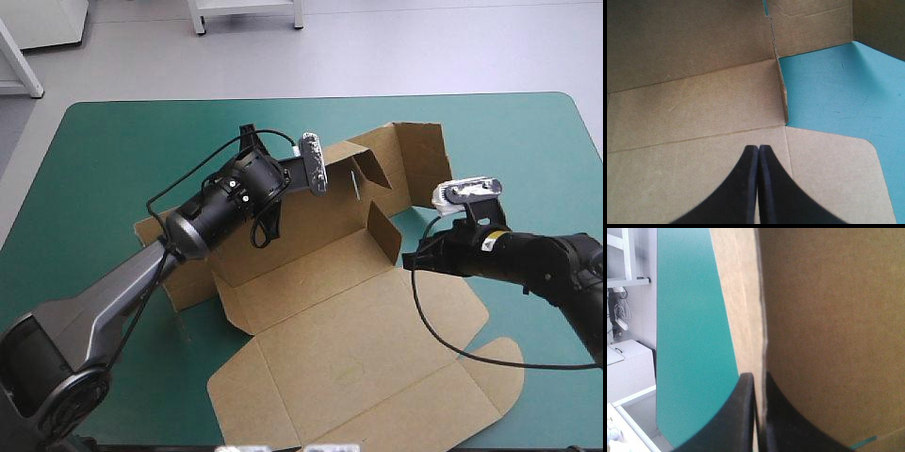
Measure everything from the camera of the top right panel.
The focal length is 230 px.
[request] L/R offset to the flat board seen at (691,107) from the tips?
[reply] Left by 9.6 cm.
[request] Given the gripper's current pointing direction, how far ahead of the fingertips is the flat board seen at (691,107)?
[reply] 20.9 cm.
